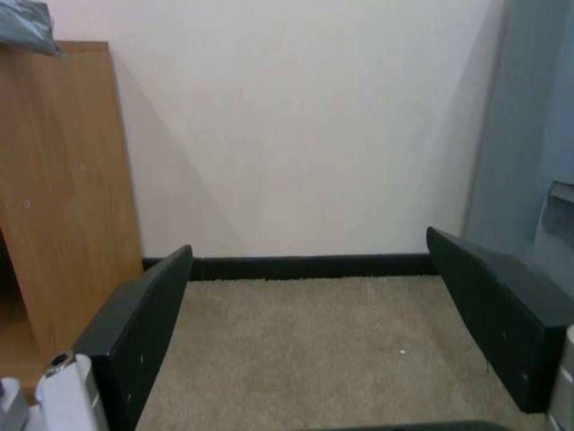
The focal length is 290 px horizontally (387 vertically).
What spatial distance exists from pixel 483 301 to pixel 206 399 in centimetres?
53.2

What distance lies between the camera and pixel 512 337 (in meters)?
0.080

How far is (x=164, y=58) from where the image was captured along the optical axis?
0.613 meters

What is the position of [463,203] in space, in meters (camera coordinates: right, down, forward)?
(0.460, -0.027, 0.756)

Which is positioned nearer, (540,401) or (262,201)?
(540,401)

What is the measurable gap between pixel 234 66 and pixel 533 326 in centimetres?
63.7

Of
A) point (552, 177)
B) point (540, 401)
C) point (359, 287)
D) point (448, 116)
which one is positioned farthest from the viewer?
point (359, 287)

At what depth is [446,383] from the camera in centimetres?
56.1

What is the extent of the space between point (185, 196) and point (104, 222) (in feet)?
0.597

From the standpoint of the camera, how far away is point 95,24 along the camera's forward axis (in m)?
0.586

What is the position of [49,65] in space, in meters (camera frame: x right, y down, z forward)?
(-0.361, -0.172, 0.436)

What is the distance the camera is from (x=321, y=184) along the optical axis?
0.718m

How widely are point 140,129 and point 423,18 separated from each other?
0.646 m

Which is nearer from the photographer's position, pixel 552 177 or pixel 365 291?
pixel 552 177

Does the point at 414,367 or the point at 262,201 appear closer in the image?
the point at 414,367

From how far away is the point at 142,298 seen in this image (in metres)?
0.088

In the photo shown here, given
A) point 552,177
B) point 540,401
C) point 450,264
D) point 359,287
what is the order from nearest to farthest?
point 540,401, point 450,264, point 552,177, point 359,287

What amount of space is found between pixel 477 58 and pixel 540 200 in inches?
10.69

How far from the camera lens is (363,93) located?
0.656 meters

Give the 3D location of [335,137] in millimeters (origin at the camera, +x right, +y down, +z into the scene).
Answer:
(112, -140, 684)

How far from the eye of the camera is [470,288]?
0.319ft

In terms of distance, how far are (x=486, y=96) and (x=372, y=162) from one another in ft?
0.928

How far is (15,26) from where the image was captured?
0.343 metres
